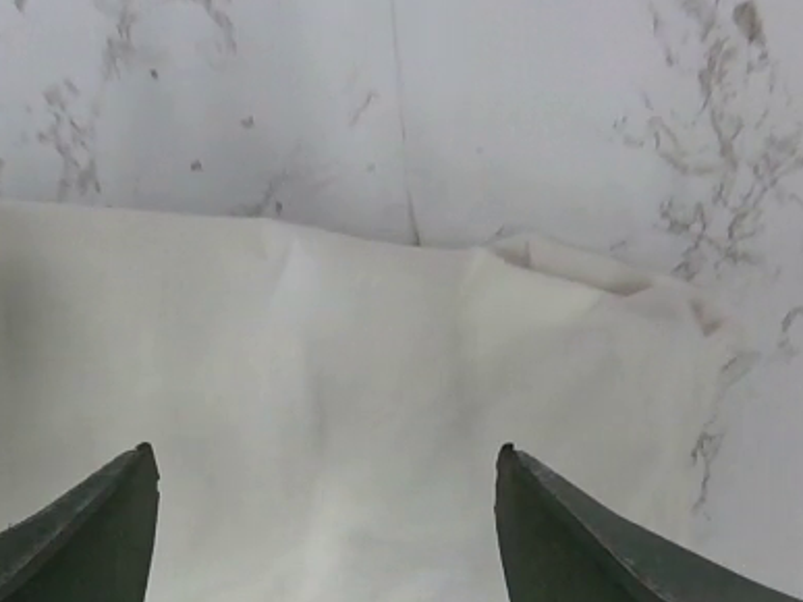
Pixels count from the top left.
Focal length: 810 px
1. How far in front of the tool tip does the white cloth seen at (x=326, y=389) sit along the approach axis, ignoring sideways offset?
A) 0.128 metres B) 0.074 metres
B)
